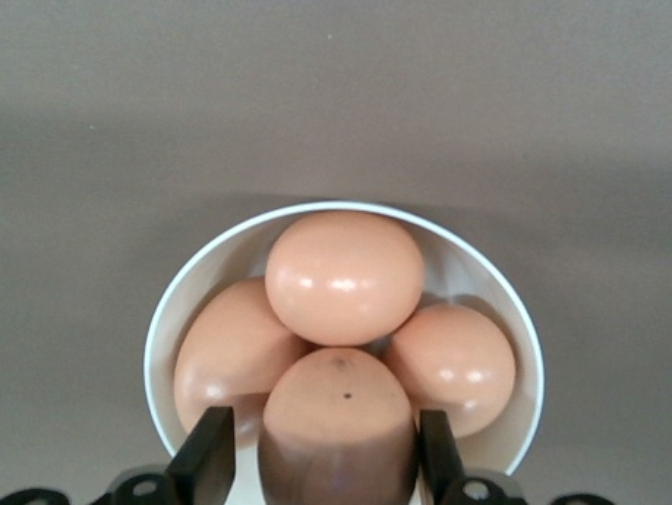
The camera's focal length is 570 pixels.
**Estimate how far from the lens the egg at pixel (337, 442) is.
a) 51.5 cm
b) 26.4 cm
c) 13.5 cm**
c

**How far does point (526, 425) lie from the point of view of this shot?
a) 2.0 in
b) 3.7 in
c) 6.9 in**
c

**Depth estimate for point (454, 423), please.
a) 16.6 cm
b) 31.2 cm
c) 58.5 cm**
a

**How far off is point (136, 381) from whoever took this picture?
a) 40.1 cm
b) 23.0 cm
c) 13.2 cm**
b

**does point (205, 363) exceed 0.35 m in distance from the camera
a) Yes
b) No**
b

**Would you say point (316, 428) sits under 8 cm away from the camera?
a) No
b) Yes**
a

